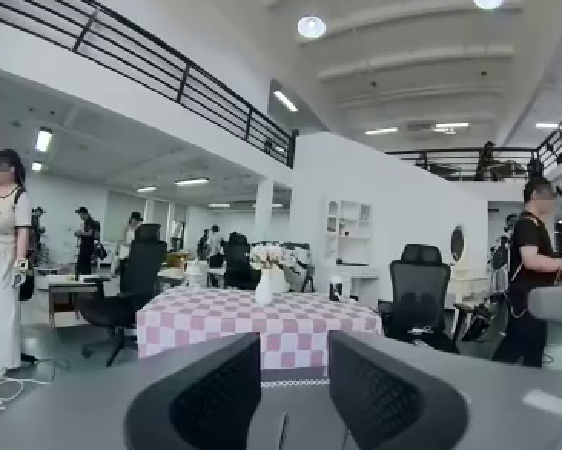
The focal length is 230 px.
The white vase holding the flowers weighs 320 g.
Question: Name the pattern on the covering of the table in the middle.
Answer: Checkered

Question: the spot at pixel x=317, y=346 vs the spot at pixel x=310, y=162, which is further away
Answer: spot at pixel x=310, y=162

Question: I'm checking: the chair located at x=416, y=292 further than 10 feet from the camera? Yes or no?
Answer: no

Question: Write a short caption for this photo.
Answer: People working in a large white loft space

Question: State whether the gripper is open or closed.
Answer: Open

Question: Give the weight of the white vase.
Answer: 320 g

